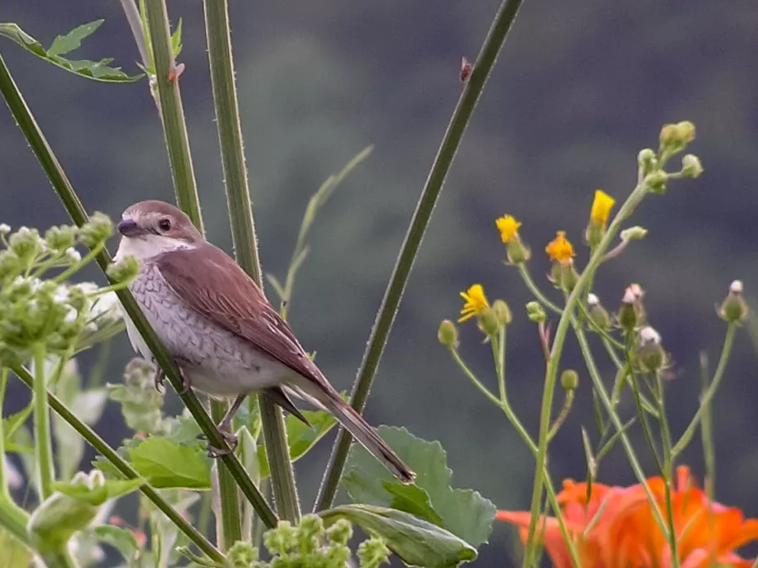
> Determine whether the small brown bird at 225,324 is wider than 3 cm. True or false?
True.
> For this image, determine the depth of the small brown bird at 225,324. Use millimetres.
1062 mm.
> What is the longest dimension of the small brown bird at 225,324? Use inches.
7.7 in.
